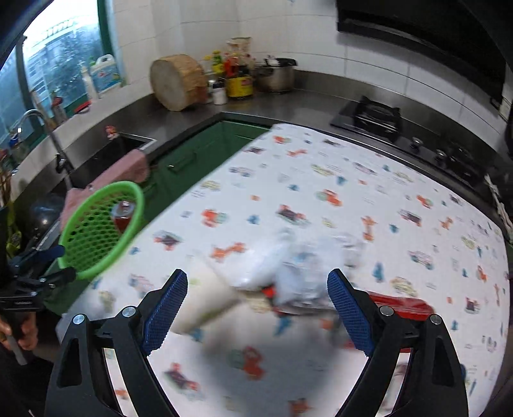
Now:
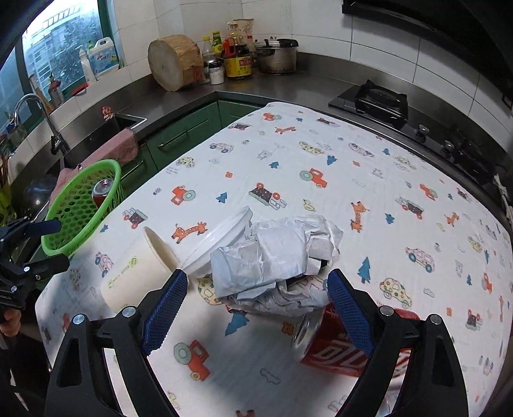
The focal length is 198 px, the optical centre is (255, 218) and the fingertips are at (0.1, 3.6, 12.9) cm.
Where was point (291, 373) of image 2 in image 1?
[332, 361]
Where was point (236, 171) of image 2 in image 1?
[260, 194]
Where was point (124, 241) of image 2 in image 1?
[160, 262]
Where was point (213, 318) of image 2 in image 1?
[261, 324]
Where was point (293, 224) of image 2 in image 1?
[333, 242]
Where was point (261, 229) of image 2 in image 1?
[309, 247]
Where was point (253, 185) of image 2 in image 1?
[278, 207]
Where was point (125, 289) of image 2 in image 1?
[186, 309]
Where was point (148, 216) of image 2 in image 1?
[184, 239]
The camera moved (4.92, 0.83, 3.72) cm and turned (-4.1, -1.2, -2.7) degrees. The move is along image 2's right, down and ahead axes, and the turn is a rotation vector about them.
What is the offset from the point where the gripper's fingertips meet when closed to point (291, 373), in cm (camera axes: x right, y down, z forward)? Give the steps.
Match in image 1: (332, 361)
Lens distortion: too large to triangulate
Depth by eye ≈ 13.9 cm
Right of the camera ≈ 3.4 cm
Down from the camera ≈ 14.4 cm
Offset = (right, down, depth) - fingertips = (3.4, 14.4, 13.9) - (0.1, 3.6, 12.9) = (3.3, 10.8, 1.0) cm
Between the fingers? no
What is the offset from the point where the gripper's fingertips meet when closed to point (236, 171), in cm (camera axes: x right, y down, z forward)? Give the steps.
Match in image 1: (260, 194)
Lens distortion: small
With the camera's turn undone = (260, 194) rotated by (4.1, 1.2, 2.7) degrees = (266, 180)
Disparity in x = 266 - 236 = 30 px
Pixels from centre = 266 - 255 = 11 px
Depth = (focal length × move right - pixels from centre × move ahead) / disparity = (198 × 4.92 - 11 × 3.72) / 30 = (974.16 - 40.92) / 30 = 933.24 / 30 = 31.1 cm
Right of the camera ≈ -3.2 cm
Down from the camera ≈ -7.6 cm
Offset = (right, down, depth) - fingertips = (-3.2, -7.6, 31.1) - (0.1, 3.6, 12.9) = (-3.3, -11.2, 18.2) cm
Between the fingers? no
